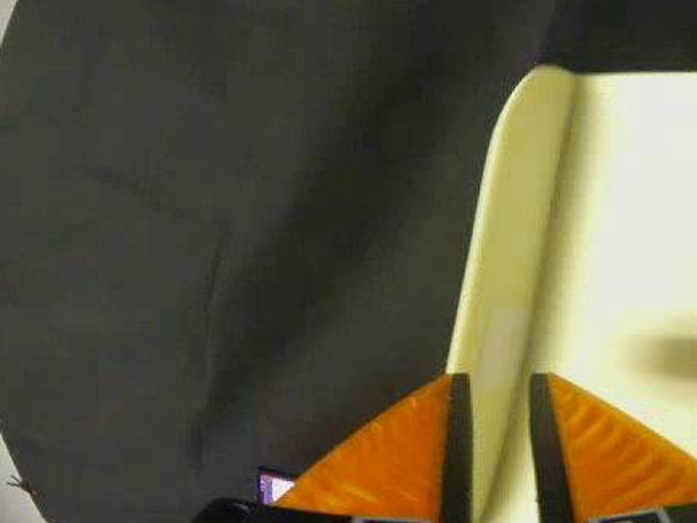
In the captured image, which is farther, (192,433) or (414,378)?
(192,433)

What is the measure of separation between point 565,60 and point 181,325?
0.777 m

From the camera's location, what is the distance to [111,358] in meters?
0.923

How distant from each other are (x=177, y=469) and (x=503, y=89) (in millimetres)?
968

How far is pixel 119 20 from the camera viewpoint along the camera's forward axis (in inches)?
34.68

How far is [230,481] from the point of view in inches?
35.12

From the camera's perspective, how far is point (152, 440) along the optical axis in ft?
3.038

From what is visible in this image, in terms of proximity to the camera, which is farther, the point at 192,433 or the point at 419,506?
the point at 192,433

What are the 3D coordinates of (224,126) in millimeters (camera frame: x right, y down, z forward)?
(-209, -237, 819)

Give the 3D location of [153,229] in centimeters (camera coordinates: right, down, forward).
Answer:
(-33.8, -4.7, 87.0)

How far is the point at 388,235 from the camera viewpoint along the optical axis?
0.753 metres

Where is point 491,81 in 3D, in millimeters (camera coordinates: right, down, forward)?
(197, -292, 685)

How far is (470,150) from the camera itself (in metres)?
0.706

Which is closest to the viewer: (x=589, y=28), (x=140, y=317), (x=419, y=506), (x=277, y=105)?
(x=419, y=506)

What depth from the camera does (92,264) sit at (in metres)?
0.917

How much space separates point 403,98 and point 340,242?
256 mm

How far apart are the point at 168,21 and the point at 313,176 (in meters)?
0.455

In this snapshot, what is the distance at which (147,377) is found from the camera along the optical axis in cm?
90.3

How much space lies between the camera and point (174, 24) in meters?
0.841

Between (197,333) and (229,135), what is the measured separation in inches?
14.58

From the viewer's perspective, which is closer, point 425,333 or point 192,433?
point 425,333

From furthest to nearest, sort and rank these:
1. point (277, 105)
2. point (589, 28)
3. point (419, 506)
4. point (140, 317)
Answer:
1. point (140, 317)
2. point (277, 105)
3. point (589, 28)
4. point (419, 506)

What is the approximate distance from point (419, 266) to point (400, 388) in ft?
0.707
